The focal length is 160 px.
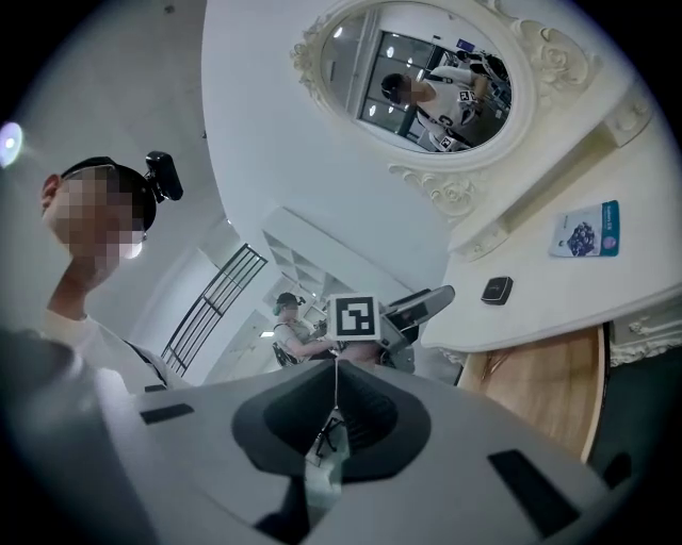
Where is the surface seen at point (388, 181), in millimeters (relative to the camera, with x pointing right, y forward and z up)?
(197, 569, 385)

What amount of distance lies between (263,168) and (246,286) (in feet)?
8.762

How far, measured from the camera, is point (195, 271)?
324.9 cm

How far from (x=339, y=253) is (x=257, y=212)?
1.175 metres

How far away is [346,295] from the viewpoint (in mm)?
223

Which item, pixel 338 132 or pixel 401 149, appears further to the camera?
pixel 338 132

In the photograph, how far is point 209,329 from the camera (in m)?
2.795

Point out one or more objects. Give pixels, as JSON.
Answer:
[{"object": "compact", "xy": [498, 288]}, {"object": "drawer", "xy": [547, 375]}]

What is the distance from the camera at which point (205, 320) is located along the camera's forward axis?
9.292 ft

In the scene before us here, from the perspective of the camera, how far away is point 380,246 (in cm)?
94.1

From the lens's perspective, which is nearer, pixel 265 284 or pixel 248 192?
pixel 248 192

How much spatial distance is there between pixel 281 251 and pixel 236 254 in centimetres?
280.5

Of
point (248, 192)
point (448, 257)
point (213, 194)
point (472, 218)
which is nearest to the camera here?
point (472, 218)

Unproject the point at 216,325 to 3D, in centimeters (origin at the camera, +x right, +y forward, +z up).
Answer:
(-249.0, 277.5, -95.7)

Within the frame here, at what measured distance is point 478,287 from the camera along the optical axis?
1.205 ft

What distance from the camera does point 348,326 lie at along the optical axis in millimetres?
212

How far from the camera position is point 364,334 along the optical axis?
0.206 meters

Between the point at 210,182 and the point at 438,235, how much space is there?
4.742 m
